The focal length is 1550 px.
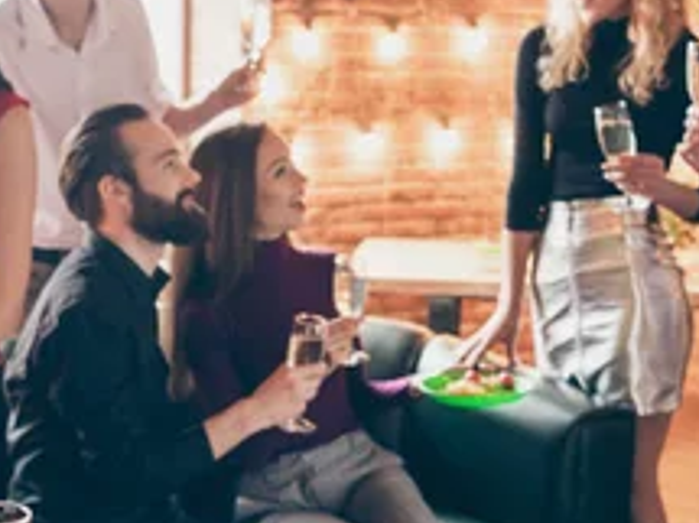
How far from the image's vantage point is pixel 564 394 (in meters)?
3.45

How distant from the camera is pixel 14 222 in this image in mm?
2517

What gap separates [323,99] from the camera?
239 inches

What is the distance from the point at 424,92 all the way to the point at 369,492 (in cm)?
340

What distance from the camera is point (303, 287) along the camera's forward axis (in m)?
3.29

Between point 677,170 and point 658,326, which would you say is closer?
point 658,326

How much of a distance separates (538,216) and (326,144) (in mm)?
2505

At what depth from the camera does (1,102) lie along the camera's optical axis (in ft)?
8.17

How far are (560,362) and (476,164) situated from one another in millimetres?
3034

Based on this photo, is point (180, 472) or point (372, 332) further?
point (372, 332)

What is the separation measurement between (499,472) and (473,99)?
330 cm

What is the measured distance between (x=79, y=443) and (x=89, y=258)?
0.33 metres

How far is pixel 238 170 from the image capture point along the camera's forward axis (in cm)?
313

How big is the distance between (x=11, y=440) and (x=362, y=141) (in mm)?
3623

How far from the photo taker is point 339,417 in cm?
328

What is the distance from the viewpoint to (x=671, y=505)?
17.1 feet

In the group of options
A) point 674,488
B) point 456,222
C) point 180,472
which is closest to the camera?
point 180,472

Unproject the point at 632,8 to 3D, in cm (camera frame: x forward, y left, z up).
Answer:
(346, -60, 54)

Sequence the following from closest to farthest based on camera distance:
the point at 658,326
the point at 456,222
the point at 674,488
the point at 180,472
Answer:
1. the point at 180,472
2. the point at 658,326
3. the point at 674,488
4. the point at 456,222

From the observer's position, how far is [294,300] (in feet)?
10.7

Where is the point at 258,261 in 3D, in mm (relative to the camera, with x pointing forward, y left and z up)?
(3240, 191, 0)

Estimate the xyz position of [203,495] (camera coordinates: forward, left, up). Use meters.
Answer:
(2.98, 0.28, -0.45)

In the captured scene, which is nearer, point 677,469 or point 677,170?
point 677,469
